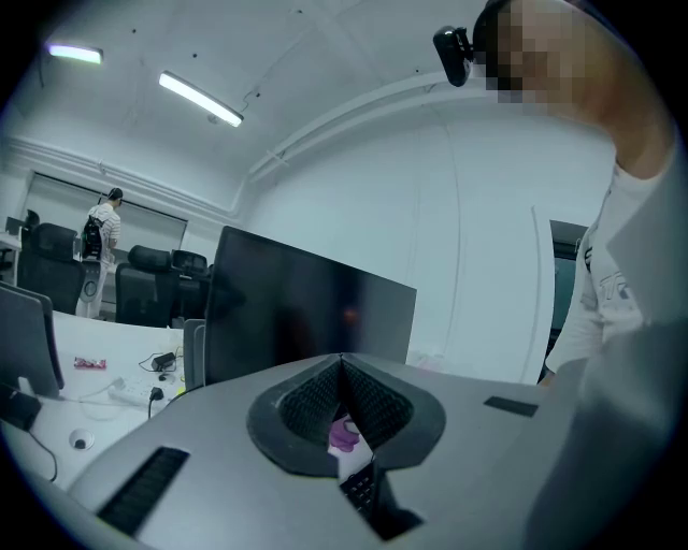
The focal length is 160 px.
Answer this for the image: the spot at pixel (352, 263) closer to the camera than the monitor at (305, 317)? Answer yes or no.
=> no
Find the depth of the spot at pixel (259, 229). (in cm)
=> I'd estimate 267.9 cm.
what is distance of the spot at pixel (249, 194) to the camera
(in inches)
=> Its depth is about 116.9 in.
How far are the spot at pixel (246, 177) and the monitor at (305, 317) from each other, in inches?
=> Straight line: 133.8 in.
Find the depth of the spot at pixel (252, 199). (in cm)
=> It's about 302.5 cm away.
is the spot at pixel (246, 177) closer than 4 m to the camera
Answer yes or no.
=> yes
